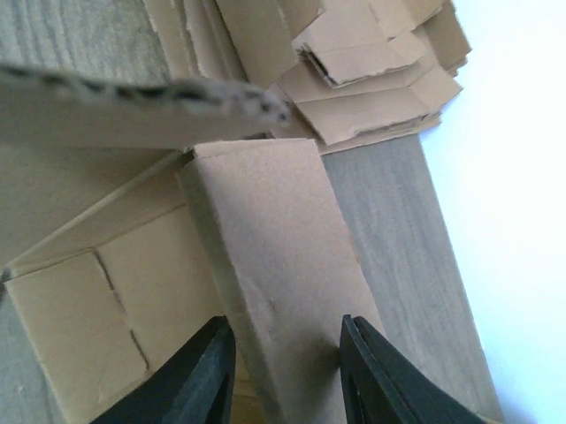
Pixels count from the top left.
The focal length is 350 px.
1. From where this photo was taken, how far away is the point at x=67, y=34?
Maybe 24.3cm.
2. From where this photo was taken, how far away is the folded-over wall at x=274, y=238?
Maybe 9.0cm.
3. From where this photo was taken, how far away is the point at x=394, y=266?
Maybe 42.9cm.
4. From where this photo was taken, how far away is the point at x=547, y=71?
Maybe 43.1cm.
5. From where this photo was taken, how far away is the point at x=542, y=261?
Maybe 47.2cm.
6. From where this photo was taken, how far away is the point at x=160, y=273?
Maybe 16.4cm.
